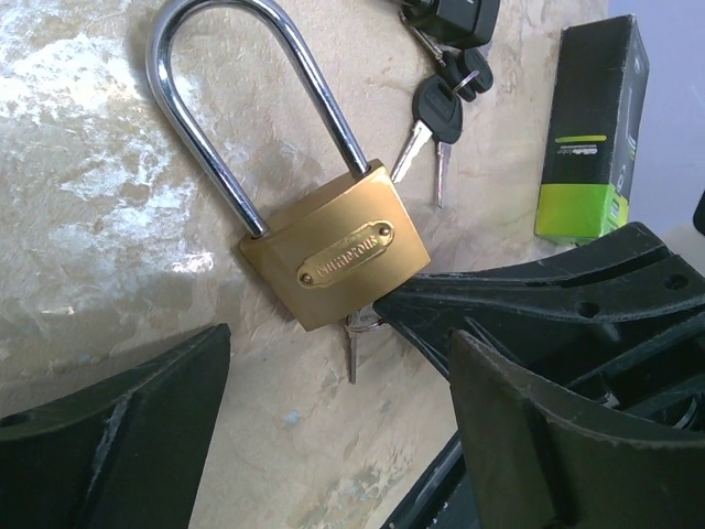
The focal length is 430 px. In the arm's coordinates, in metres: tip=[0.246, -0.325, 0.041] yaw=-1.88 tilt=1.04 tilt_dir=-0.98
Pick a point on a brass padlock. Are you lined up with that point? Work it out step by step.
Brass padlock: pixel (334, 252)
Going straight down, the gripper lands at: (276, 323)
Offset right in the image: about 0.002 m
Offset up in the image: about 0.029 m
Image right, in the arm's axes = (cos(yaw), sin(yaw)) = (cos(-1.88), sin(-1.88)) = (-0.304, -0.953)
Image up, in the arm's axes = (-sin(yaw), cos(yaw)) = (0.953, -0.304)
Move = offset right * image right + offset up * image up = 0.002 * (-0.304, -0.953) + 0.029 * (0.953, -0.304) = (0.027, -0.011) m
New position = tip + move = (0.246, -0.325) + (0.027, -0.011) = (0.273, -0.336) m
Length of the move = sqrt(0.027^2 + (-0.011)^2) = 0.029 m
Lined up (within 0.02 m)? 0.029 >= 0.02, so no
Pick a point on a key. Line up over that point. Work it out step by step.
Key: pixel (436, 107)
Going straight down, the gripper lands at: (276, 323)
Offset right in the image: about 0.096 m
Offset up in the image: about 0.101 m
Image right, in the arm's axes = (cos(yaw), sin(yaw)) = (cos(-1.88), sin(-1.88)) = (-0.304, -0.953)
Image up, in the arm's axes = (-sin(yaw), cos(yaw)) = (0.953, -0.304)
Move = offset right * image right + offset up * image up = 0.096 * (-0.304, -0.953) + 0.101 * (0.953, -0.304) = (0.067, -0.122) m
New position = tip + move = (0.246, -0.325) + (0.067, -0.122) = (0.313, -0.447) m
Length of the move = sqrt(0.067^2 + (-0.122)^2) = 0.139 m
Already lined up (within 0.02 m)? 0.139 >= 0.02, so no
